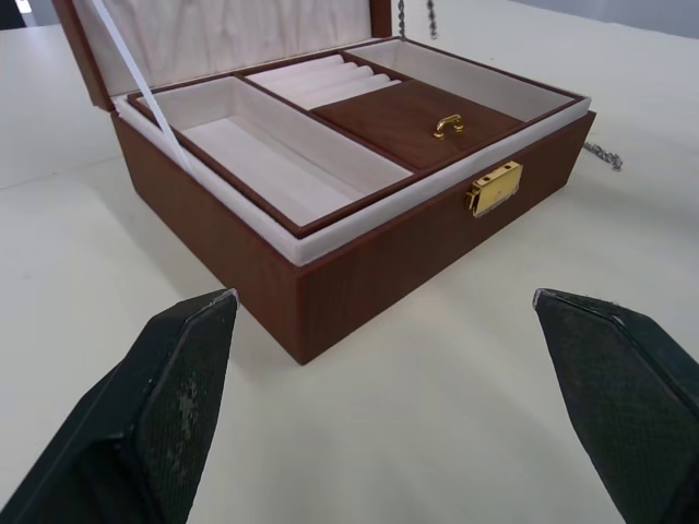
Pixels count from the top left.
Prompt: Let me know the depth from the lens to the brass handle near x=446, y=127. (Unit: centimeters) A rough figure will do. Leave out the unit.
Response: 21

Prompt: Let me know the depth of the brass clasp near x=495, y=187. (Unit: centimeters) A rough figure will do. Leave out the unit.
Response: 19

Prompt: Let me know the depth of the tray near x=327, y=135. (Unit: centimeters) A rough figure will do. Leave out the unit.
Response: 21

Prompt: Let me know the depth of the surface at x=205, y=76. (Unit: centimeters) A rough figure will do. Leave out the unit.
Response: 27

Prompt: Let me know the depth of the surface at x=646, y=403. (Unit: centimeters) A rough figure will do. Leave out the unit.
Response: 6

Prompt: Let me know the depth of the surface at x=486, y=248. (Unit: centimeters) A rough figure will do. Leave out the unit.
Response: 23

